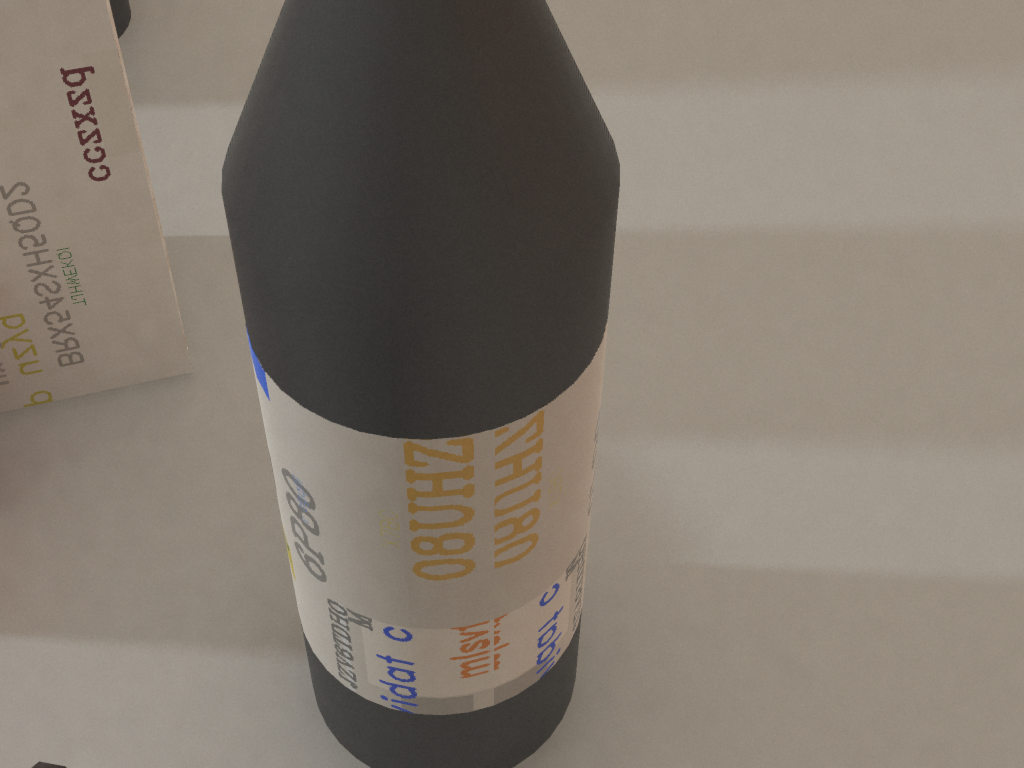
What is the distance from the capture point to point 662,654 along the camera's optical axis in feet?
1.381

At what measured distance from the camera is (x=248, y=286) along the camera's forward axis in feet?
0.899

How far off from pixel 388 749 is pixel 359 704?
0.064 feet

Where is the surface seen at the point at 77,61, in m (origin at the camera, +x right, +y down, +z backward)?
(-0.116, -0.086, -0.389)

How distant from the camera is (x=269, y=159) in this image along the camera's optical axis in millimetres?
254

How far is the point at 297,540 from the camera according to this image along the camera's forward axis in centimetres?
33.4

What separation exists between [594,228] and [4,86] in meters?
0.201

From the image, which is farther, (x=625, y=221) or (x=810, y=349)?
(x=625, y=221)

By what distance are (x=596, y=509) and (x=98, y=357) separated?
16.8 centimetres

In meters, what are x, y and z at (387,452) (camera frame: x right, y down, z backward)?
(-0.024, 0.013, -0.284)

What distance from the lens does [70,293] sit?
448 millimetres

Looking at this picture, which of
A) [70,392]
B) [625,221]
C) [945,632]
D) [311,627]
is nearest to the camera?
[311,627]

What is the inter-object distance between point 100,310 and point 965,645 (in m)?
0.282

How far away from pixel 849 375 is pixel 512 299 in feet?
0.859

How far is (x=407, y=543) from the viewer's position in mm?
307

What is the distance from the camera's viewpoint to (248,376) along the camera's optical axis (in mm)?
489

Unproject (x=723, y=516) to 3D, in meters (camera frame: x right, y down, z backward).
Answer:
(0.066, 0.041, -0.453)

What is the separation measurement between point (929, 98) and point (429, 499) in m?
0.377

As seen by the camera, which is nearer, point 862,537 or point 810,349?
point 862,537

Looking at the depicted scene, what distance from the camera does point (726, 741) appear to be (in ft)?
1.323

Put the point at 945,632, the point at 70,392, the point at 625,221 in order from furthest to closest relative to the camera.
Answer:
the point at 625,221 > the point at 70,392 > the point at 945,632

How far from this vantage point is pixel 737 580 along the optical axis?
1.437 ft
